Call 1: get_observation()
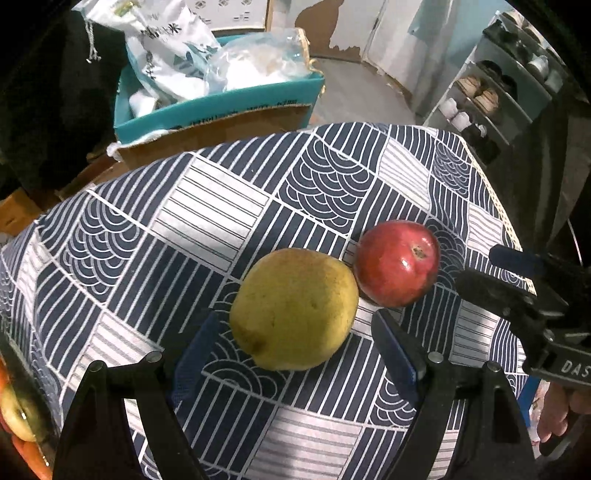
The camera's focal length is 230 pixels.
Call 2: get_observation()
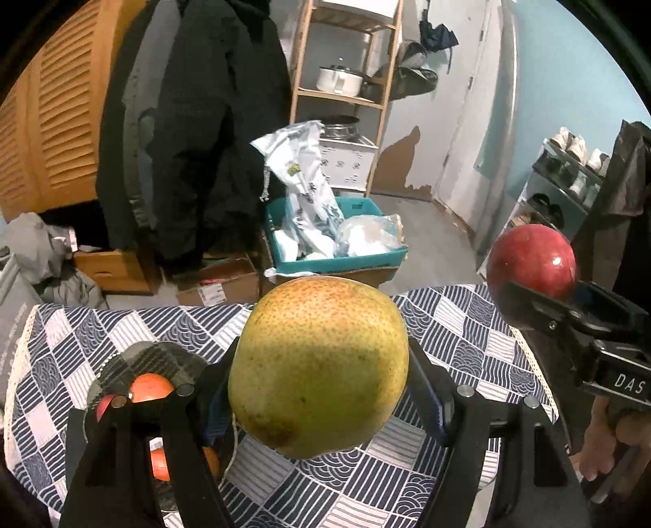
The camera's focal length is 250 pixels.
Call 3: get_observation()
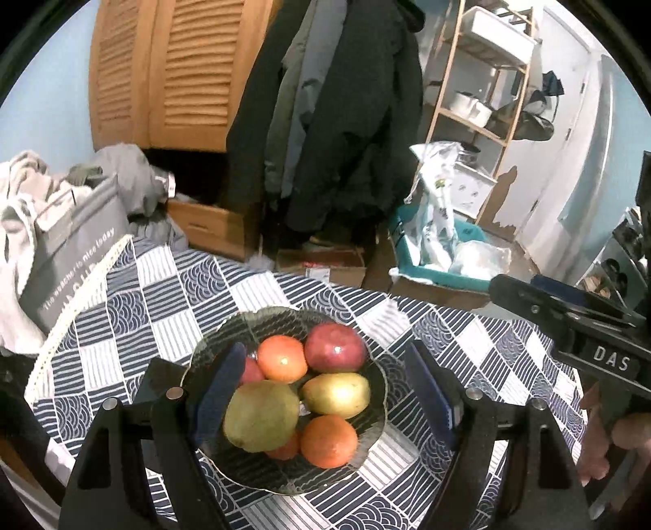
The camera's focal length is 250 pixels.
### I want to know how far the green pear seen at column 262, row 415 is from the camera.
Depth: 0.193 metres.

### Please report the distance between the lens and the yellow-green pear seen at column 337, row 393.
Approximately 0.254 metres.

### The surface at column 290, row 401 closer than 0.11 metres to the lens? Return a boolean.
false

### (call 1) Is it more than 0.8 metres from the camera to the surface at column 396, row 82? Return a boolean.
true

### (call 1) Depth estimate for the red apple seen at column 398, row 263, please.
About 0.135 metres from the camera.

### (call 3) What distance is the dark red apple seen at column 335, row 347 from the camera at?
I'd estimate 0.273 metres.

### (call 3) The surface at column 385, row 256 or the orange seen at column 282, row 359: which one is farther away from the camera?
That would be the surface at column 385, row 256.

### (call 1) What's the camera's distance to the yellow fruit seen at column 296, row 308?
The camera is 0.104 metres from the yellow fruit seen at column 296, row 308.

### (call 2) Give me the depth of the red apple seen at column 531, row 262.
About 0.099 metres.

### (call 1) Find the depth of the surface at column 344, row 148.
It's roughly 0.200 metres from the lens.

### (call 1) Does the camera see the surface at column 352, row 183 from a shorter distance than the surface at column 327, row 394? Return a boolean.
false

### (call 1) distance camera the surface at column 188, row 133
The depth is 0.286 metres.

